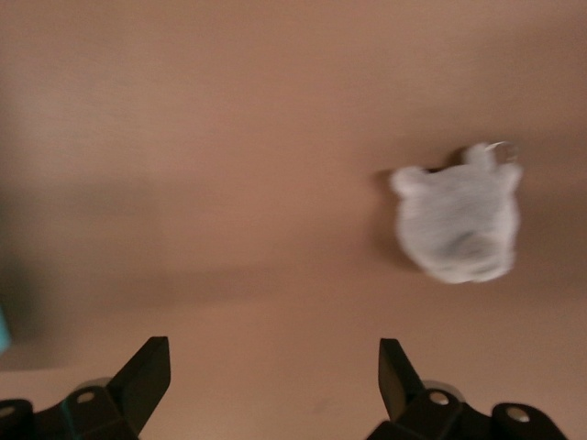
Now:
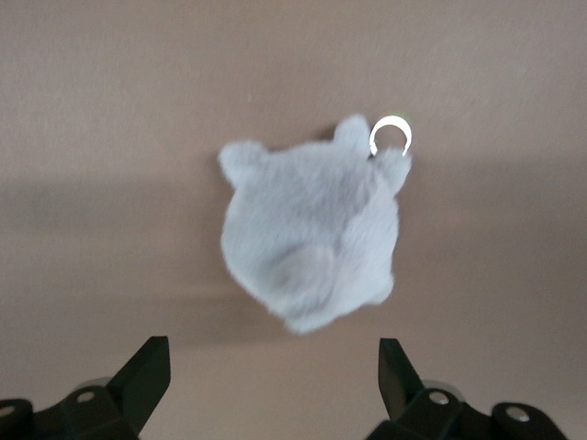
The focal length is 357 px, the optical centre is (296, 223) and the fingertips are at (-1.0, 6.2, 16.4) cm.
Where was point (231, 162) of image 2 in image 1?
[403, 182]
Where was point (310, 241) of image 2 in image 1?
[475, 230]
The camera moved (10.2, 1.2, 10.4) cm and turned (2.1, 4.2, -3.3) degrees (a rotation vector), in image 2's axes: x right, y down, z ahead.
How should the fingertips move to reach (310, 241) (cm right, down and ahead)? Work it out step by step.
Same point in image 1: (475, 230)
Lens distortion: small
With the camera's turn undone = (475, 230) rotated by (-2.1, -4.2, 3.3) degrees = (443, 252)
Shift in x = 443 - 310 = 133 px
Pixels from centre = 443 - 296 = 147 px
Depth = (focal length × move right - pixels from centre × move ahead) / shift = (357 × 10.2 - 147 × 10.4) / 133 = (3641.4 - 1528.8) / 133 = 2112.6 / 133 = 15.9 cm
Right of the camera = (x - centre x) × depth / focal length = (310 - 296) × 15.9 / 357 = 0.6 cm
Down from the camera = (y - centre y) × depth / focal length = (241 - 223) × 15.9 / 357 = 0.8 cm
Offset = (right, down, depth) - fingertips = (0.6, 0.8, 15.9) - (-1.0, 6.2, 16.4) = (1.6, -5.4, -0.5) cm
Between the fingers? no
